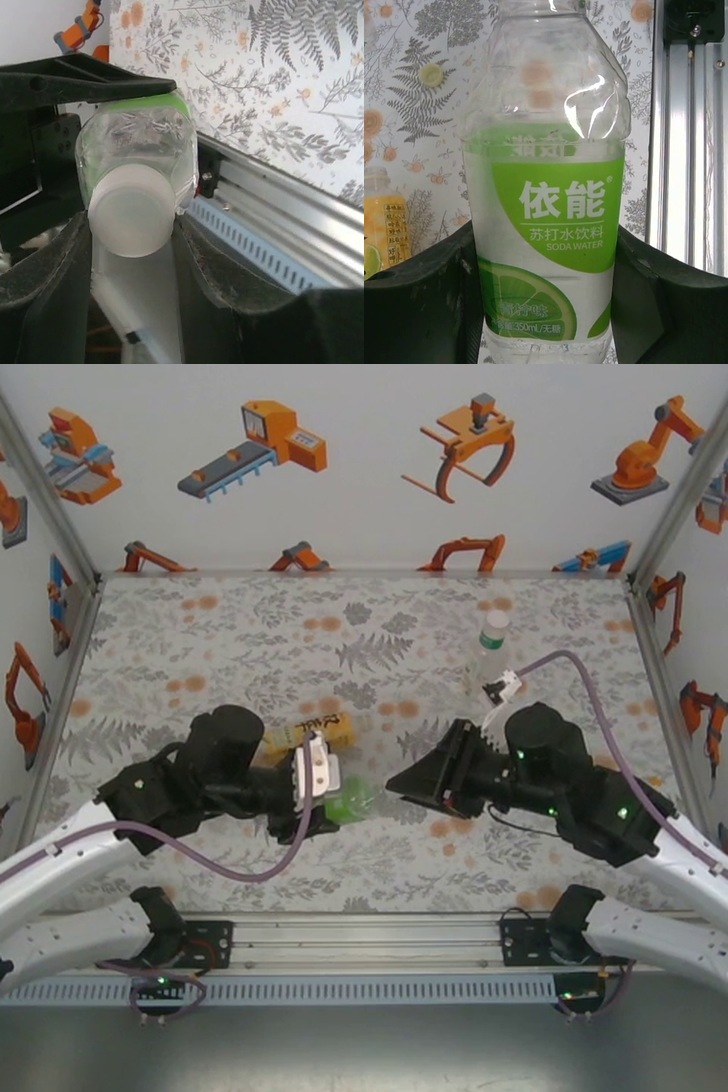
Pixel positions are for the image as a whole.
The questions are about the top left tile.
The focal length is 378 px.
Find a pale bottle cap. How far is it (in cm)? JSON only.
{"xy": [130, 217], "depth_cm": 13.9}
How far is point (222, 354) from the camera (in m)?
0.064
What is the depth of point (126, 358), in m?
0.857
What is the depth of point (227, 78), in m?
0.474
